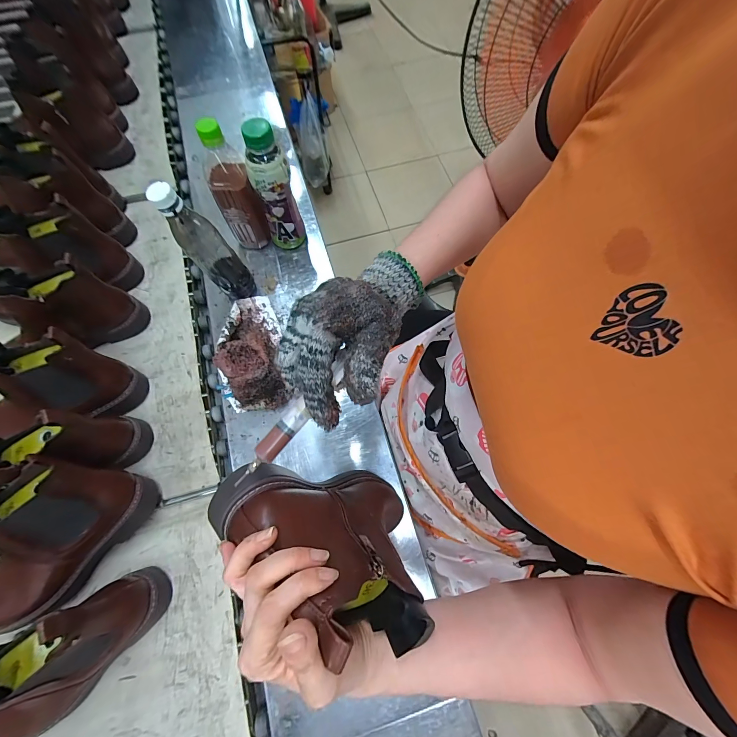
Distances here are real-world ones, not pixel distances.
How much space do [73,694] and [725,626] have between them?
60.9 cm

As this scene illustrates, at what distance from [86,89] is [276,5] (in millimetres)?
901

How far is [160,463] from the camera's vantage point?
50.1 centimetres

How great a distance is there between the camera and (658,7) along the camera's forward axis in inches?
5.93

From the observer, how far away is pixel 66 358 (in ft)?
1.379

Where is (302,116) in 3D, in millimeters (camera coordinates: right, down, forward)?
(-259, -984, 1259)

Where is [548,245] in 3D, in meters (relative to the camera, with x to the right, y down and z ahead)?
(0.110, -0.075, 0.196)

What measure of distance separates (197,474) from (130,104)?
908mm

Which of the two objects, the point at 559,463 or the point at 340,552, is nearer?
the point at 559,463

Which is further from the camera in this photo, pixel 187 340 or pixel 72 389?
pixel 187 340

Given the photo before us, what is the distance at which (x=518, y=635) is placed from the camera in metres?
0.246

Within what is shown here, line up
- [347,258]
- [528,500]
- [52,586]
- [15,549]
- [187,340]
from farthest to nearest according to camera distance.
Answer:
[347,258] > [187,340] > [52,586] > [15,549] > [528,500]

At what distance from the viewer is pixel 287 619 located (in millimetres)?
191

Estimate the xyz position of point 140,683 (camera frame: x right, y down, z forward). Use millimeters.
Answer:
(-289, 399, 408)

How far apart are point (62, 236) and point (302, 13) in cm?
112.5

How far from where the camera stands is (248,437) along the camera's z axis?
48.8cm

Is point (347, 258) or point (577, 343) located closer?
point (577, 343)

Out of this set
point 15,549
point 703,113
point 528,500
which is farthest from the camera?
point 15,549

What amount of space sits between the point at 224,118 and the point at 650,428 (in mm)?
977

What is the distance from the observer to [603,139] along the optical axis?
17.9cm

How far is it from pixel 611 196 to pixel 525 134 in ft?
0.594

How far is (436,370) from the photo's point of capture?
389 mm

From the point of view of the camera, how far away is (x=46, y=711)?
35.8 cm
